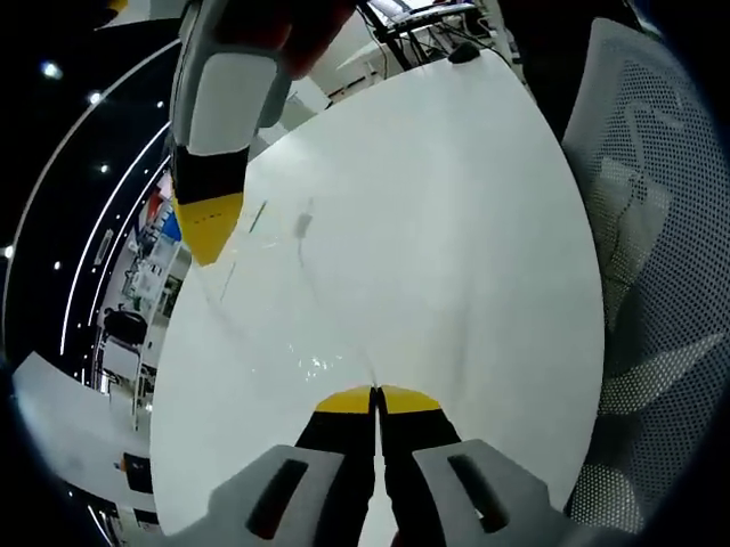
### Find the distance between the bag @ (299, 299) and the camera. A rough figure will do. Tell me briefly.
It's about 29 cm away.

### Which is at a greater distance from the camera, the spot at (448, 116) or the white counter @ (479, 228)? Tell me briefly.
The spot at (448, 116) is further away.

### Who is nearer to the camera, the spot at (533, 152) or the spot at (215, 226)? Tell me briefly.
That would be the spot at (215, 226).

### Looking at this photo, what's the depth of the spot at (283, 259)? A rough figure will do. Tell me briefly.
I'd estimate 35 cm.

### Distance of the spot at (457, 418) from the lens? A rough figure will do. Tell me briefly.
It's about 14 cm away.

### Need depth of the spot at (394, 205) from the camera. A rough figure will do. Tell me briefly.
About 27 cm.

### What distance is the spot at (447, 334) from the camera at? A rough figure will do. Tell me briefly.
Depth: 17 cm.

